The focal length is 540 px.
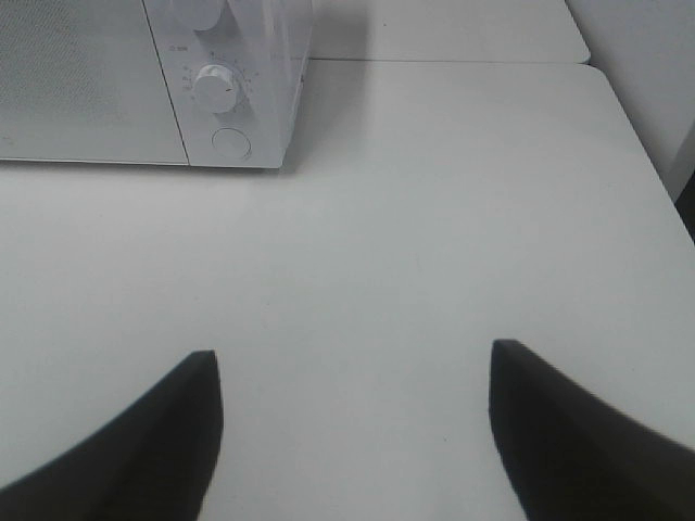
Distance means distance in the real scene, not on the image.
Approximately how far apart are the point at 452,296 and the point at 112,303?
0.910 ft

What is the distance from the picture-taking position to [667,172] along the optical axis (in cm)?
56.8

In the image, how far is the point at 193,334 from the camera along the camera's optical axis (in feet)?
1.387

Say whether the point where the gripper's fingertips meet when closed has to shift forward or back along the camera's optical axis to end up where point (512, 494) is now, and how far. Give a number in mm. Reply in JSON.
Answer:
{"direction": "forward", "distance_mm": 220}

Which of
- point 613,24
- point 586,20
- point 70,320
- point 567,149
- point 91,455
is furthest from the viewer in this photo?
point 586,20

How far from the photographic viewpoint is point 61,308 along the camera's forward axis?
44.1 cm

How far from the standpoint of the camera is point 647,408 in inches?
14.97

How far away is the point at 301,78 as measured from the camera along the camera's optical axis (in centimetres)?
62.9

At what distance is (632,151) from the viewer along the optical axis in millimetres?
579

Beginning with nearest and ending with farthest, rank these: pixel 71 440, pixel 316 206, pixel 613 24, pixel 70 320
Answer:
pixel 71 440 → pixel 70 320 → pixel 316 206 → pixel 613 24

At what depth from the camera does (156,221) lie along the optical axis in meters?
0.509

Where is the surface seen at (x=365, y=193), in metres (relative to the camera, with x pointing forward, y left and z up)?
(0.535, -0.017, 0.046)

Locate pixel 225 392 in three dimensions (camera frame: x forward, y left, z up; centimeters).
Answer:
(38.9, 8.7, -10.8)

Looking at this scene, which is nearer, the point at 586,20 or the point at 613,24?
the point at 613,24

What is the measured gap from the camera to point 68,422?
0.375 meters

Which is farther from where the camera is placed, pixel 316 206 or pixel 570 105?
pixel 570 105

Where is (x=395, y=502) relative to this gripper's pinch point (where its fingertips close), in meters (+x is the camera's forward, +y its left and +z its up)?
(0.217, -0.029, -0.130)

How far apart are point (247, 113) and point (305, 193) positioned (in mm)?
96

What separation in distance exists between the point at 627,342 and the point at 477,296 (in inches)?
4.51

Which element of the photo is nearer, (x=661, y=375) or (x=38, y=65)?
(x=661, y=375)

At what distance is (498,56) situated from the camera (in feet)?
2.352

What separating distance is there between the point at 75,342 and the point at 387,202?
0.292 m

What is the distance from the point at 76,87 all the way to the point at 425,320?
360mm

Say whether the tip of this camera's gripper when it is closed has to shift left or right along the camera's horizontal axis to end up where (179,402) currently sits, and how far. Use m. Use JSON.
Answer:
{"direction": "left", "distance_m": 0.029}

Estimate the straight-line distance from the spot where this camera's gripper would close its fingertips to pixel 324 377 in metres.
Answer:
0.285

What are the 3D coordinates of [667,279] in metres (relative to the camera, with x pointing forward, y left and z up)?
(0.459, -0.268, -0.033)

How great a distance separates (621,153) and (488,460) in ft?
1.240
